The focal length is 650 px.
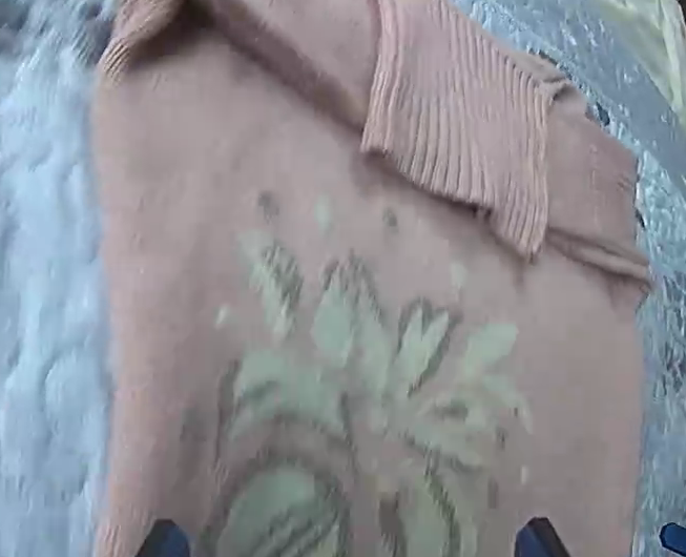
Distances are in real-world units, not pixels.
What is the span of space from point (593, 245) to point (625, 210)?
0.077 metres

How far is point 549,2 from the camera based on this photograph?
0.574 metres

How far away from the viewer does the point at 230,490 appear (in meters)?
0.193

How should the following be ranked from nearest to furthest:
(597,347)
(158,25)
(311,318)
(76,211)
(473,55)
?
(76,211) < (158,25) < (311,318) < (473,55) < (597,347)

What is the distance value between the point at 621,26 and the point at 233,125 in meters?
0.658

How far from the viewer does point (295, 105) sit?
0.274m

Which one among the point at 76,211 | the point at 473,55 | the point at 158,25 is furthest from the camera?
the point at 473,55

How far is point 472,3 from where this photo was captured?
481 mm

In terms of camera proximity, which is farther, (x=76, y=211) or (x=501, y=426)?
(x=501, y=426)

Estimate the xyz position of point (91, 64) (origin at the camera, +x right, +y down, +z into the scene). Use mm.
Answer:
(-86, -77, 204)

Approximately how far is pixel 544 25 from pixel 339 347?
0.443 metres

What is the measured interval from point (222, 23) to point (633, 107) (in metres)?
0.557

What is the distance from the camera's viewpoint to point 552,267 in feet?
1.411

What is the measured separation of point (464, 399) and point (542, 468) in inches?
3.49

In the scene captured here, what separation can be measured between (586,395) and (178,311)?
1.084 feet

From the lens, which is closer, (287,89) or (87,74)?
(87,74)

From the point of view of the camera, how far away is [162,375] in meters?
0.172

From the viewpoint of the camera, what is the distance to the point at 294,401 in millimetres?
229

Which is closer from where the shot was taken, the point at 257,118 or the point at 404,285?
the point at 257,118

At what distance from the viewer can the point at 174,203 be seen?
201 mm

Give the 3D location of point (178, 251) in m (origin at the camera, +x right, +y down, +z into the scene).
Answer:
(-0.051, -0.009, 0.195)

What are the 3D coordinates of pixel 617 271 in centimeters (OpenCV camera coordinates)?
(21.4, -1.0, 47.5)

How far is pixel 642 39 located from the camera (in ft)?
2.486
